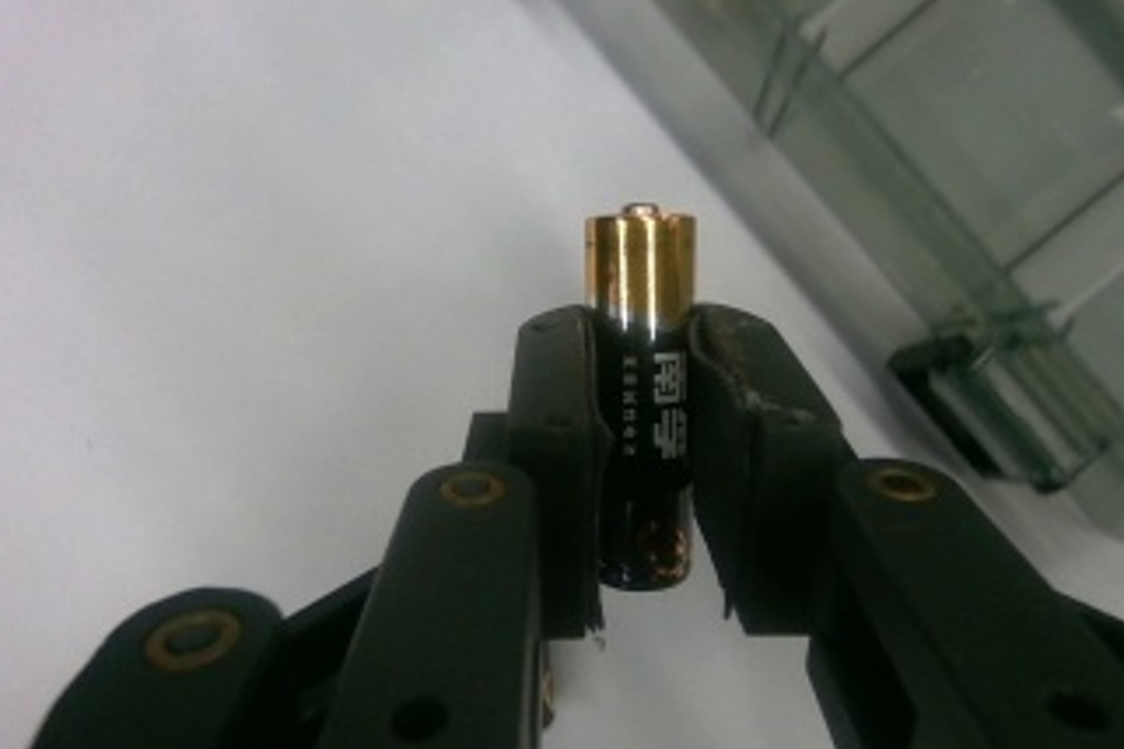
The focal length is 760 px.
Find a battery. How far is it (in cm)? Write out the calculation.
Location: (639, 239)
Opposite edges: (640, 204), (640, 589)
Apparent span = 589 - 204 = 385 px
Physical span: about 4.7 cm
Distance = focal length * physical span / apparent span = 760 * 4.7 / 385 = 9.3 cm
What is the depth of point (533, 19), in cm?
14.1
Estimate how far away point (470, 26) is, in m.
0.142
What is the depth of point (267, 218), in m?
0.146
